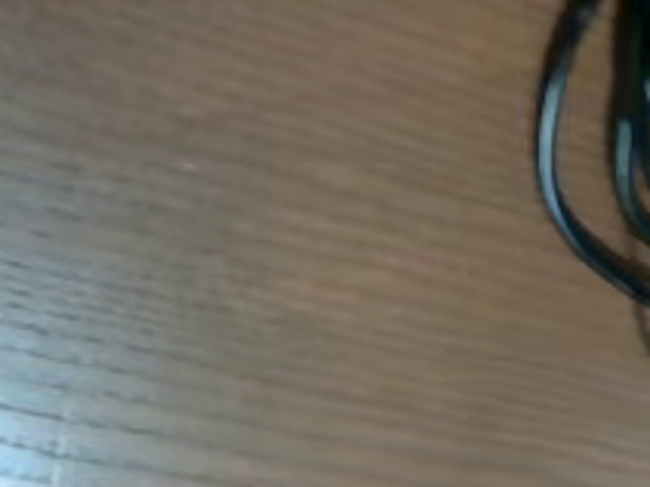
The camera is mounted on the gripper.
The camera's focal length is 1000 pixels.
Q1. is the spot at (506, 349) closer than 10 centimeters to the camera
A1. no

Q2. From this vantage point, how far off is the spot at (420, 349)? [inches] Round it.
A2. roughly 9 inches

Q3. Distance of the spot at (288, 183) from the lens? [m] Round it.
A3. roughly 0.20 meters

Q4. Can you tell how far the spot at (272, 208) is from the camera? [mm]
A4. roughly 203 millimeters

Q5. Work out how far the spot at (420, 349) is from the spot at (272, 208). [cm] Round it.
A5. roughly 5 centimeters

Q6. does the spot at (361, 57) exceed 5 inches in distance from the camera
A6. yes

